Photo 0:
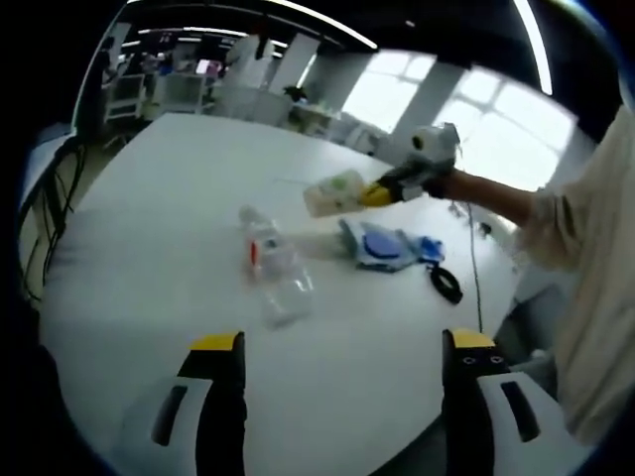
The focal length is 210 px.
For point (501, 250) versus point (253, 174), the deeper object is point (501, 250).
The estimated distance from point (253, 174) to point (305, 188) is 13.7 cm.
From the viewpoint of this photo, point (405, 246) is 50.0 cm away.
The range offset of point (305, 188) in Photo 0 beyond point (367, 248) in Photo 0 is 9.9 cm.
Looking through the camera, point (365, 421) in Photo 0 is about 17.3 cm away.
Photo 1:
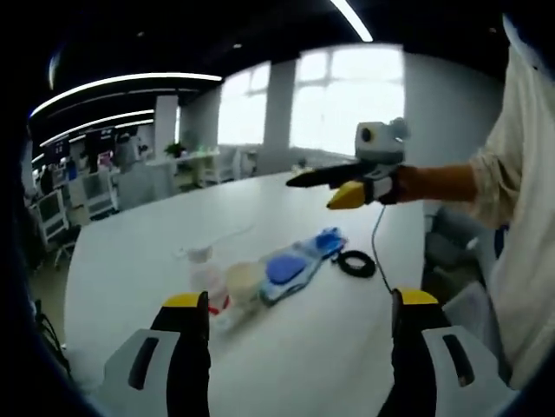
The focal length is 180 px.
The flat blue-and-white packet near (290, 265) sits 45.4 cm from the camera.
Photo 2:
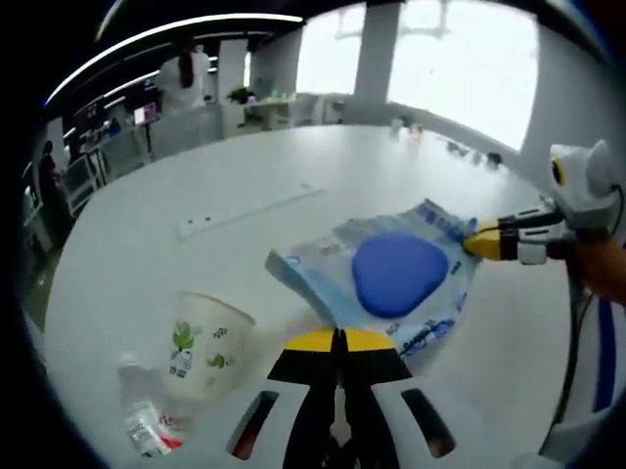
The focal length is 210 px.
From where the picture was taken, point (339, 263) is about 16.1 cm away.
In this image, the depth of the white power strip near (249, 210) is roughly 33.0 cm.
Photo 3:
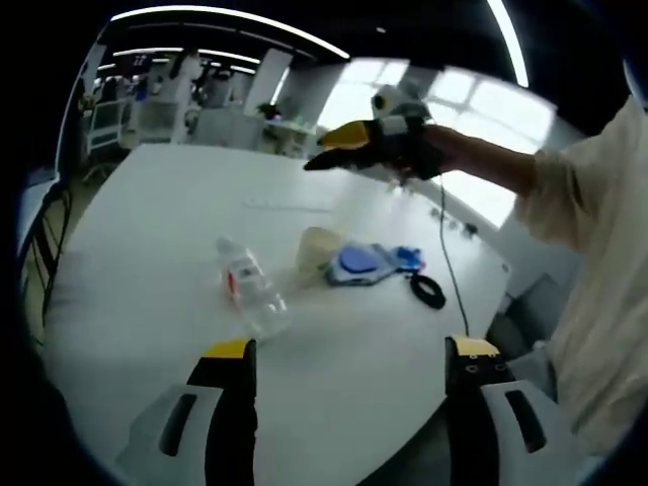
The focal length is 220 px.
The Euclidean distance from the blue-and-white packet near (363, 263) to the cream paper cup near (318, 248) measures 17.0 cm.
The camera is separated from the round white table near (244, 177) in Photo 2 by 42.6 cm.
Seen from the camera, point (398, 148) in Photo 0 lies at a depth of 290.0 cm.
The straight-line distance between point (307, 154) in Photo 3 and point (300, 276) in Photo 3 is 270.6 cm.
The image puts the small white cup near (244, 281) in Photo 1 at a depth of 29.9 cm.
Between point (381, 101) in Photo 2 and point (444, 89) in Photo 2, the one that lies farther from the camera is point (381, 101) in Photo 2.
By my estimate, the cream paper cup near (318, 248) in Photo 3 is 33.6 cm from the camera.
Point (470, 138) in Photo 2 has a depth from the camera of 160.6 cm.
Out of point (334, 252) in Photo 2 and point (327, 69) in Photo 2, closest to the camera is point (334, 252) in Photo 2.
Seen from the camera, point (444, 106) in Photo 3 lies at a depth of 216.4 cm.
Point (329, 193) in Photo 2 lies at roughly 39.5 cm from the camera.
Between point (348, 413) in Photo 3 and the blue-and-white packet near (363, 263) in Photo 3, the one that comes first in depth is point (348, 413) in Photo 3.
